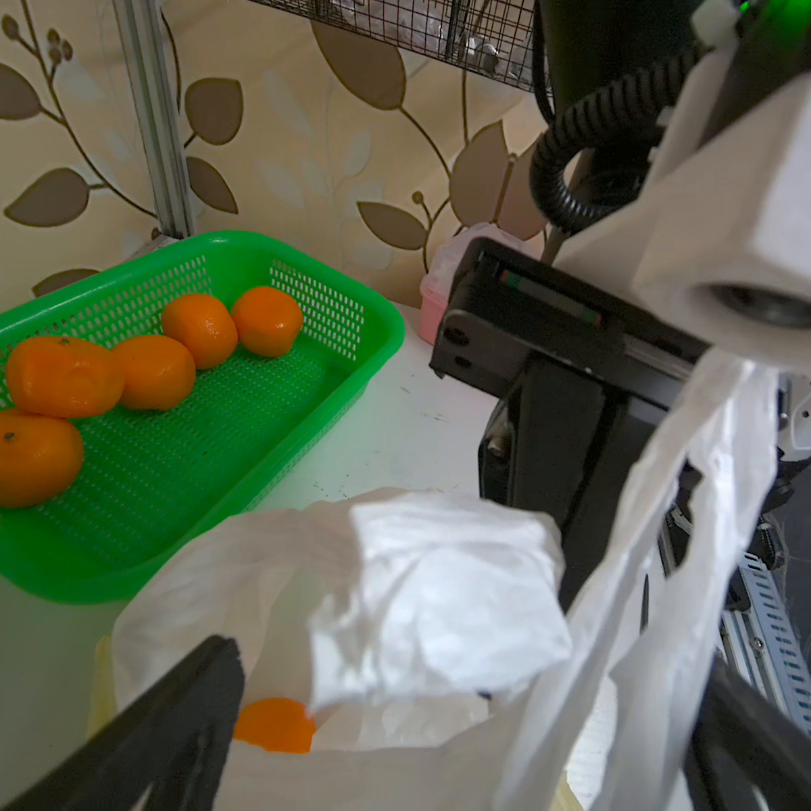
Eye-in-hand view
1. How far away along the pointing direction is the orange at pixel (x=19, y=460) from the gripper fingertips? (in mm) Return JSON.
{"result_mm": 226}
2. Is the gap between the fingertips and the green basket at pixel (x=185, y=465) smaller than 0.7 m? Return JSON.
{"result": true}
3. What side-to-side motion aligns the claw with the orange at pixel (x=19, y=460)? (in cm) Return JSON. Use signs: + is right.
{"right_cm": -33.3}
